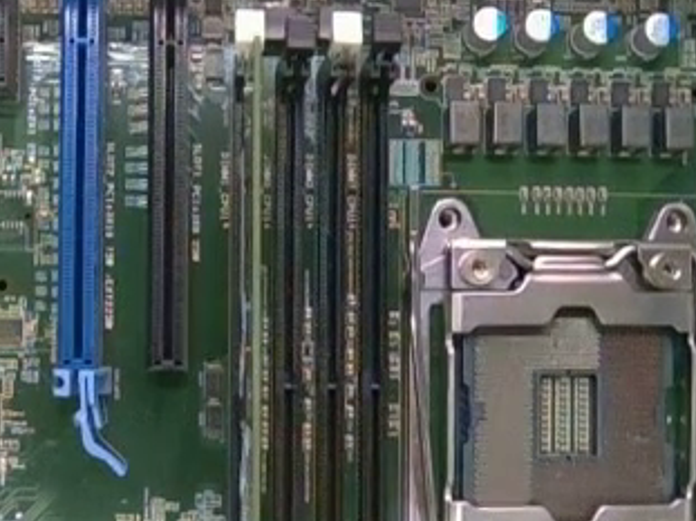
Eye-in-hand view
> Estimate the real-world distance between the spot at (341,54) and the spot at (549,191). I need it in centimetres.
6.3 centimetres
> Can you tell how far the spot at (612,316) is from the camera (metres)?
0.220 metres
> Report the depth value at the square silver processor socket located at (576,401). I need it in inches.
8.7 inches
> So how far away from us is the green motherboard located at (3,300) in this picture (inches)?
8.1 inches
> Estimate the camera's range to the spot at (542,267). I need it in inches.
8.7 inches
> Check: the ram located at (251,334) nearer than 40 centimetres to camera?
yes
